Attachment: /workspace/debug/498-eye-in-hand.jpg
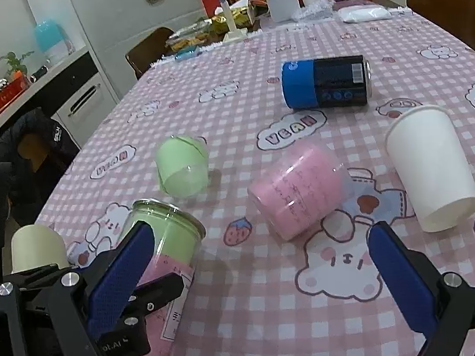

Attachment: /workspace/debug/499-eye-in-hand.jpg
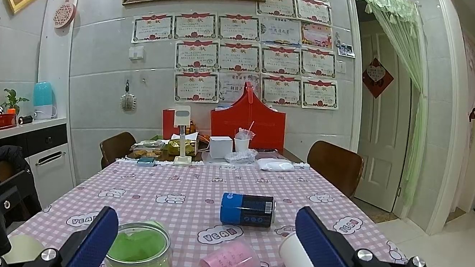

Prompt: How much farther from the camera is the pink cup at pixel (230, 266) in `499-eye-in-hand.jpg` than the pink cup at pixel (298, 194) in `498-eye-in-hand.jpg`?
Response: 2.7 inches

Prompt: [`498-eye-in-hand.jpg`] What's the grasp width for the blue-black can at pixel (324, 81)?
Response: 2.5 inches

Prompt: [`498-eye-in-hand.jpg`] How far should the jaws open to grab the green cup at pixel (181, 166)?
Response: 2.2 inches

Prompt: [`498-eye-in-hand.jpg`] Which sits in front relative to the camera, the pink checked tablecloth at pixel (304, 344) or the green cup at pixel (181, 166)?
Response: the pink checked tablecloth

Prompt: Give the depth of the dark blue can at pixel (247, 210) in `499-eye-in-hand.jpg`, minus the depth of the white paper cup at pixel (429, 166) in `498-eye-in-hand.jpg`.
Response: 10.0 inches

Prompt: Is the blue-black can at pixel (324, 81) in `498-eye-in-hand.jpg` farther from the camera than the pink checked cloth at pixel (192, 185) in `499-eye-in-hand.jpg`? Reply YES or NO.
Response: NO

